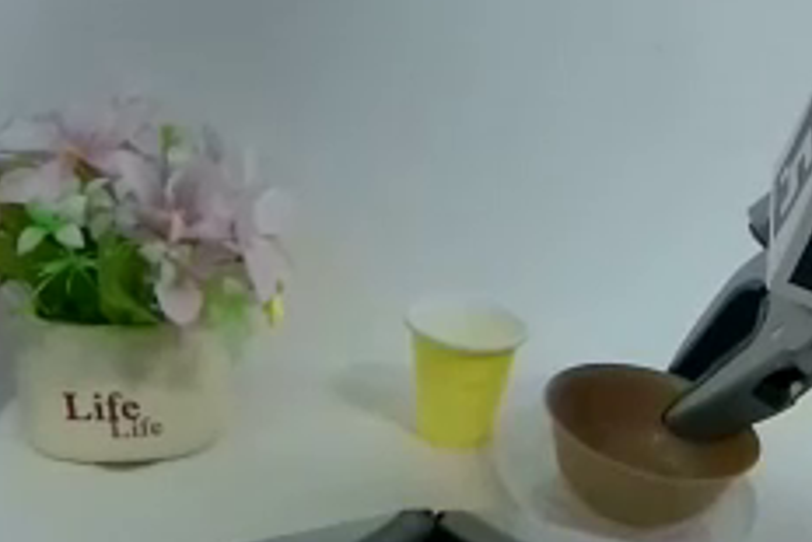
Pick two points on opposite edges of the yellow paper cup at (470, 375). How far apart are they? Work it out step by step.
True size ≈ 5.5 cm
Opposite edges: (414, 375), (509, 375)
Size in the image = 509 − 414 = 95 px
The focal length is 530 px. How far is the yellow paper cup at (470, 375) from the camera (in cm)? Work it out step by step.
Distance from the camera = focal length × true size ÷ size in the image = 530 × 5.5 ÷ 95 = 30.7 cm
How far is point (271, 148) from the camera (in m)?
0.347
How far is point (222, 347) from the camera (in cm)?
28.6
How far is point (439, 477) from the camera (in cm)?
28.9
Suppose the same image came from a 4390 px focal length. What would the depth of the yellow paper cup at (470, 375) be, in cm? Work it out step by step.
Distance from the camera = focal length × true size ÷ size in the image = 4390 × 5.5 ÷ 95 = 254.2 cm
